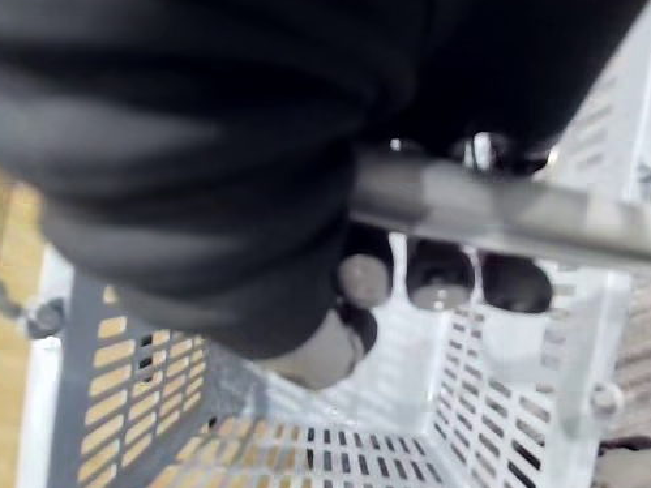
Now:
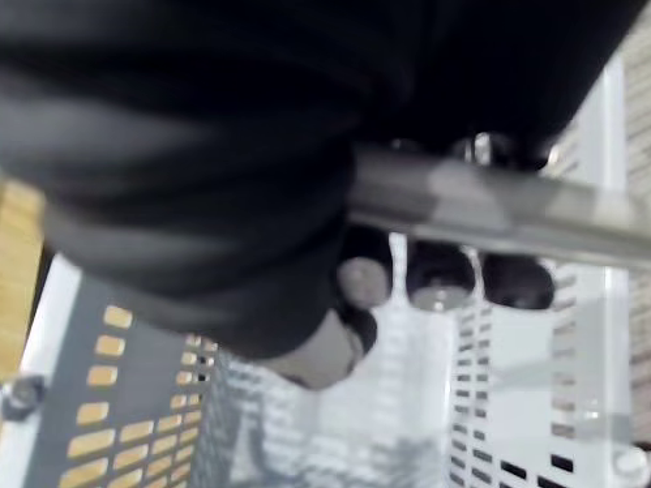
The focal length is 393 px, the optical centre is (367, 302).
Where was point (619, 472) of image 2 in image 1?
moved
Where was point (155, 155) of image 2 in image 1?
on the gripper
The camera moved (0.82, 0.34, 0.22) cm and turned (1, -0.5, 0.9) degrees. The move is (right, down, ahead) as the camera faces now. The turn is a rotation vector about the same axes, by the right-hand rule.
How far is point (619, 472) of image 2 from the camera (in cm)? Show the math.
In image 1: it moved, so can't triangulate
Depth ≈ 16.2 cm
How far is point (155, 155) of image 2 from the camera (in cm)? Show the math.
In image 1: it moves with the camera, so can't triangulate
Depth ≈ 4.3 cm
